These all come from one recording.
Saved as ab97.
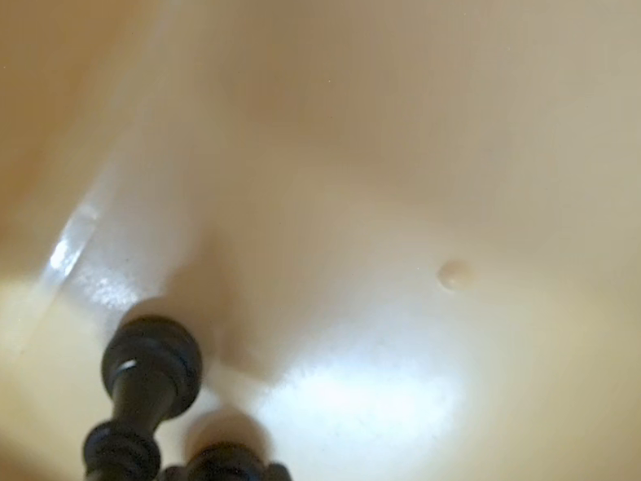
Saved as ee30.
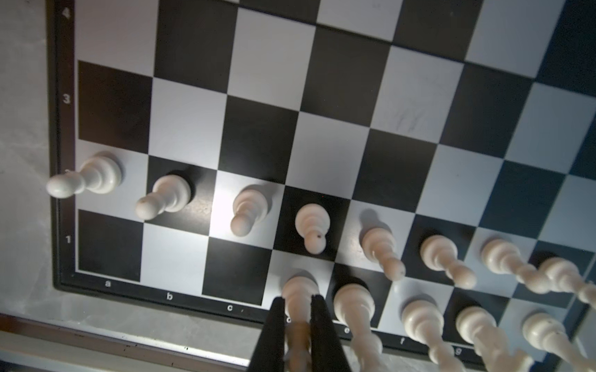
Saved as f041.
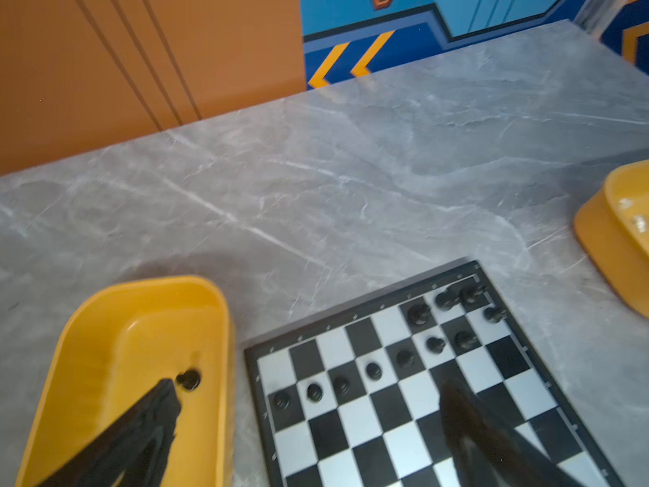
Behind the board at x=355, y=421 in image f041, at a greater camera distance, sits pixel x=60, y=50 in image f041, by 8.2 centimeters.
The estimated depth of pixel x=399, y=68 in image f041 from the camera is 51.2 centimeters.
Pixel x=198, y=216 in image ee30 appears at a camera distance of 11.3 centimeters.
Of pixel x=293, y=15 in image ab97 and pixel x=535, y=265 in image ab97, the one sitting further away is pixel x=535, y=265 in image ab97.
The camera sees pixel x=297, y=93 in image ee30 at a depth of 9.9 centimeters.
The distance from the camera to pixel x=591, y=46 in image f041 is 52.1 centimeters.
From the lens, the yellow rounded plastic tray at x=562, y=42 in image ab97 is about 9.3 centimeters away.
